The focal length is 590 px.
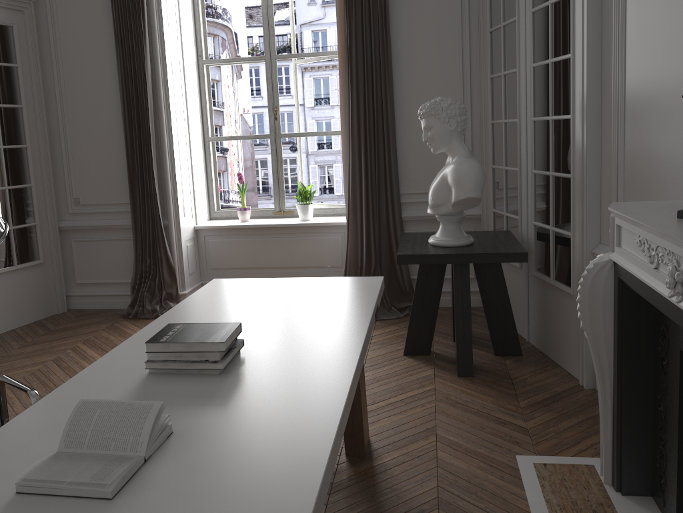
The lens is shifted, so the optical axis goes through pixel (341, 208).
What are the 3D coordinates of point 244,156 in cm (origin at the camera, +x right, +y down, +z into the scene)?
(-141, -75, 856)

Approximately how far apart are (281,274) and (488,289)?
2291mm

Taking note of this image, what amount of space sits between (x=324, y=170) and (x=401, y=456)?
241 inches

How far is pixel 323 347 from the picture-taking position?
2.03 m

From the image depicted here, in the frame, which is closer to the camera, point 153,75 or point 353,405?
point 353,405

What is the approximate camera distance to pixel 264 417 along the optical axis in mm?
1539

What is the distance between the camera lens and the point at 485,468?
257 cm

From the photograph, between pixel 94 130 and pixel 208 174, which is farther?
pixel 208 174

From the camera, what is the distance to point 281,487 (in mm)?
1227

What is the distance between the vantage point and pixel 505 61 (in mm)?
4119

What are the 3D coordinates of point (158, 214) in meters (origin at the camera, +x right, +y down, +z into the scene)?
(-1.59, 0.05, 5.11)

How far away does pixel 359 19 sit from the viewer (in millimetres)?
4641

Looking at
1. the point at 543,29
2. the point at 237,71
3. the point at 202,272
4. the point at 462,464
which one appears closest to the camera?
the point at 462,464

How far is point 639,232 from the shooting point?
199 cm

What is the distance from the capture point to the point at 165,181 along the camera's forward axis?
201 inches

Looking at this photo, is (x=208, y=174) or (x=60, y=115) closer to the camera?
(x=60, y=115)

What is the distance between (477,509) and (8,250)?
13.9 ft

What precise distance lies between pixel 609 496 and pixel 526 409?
2.52ft

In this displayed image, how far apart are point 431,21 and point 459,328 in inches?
97.5

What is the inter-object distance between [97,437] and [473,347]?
3.01m

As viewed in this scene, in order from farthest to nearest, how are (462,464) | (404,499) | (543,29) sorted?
(543,29) → (462,464) → (404,499)

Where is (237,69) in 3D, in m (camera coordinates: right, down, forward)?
(-1.49, -1.97, 8.40)

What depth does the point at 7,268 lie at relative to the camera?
4.84 meters
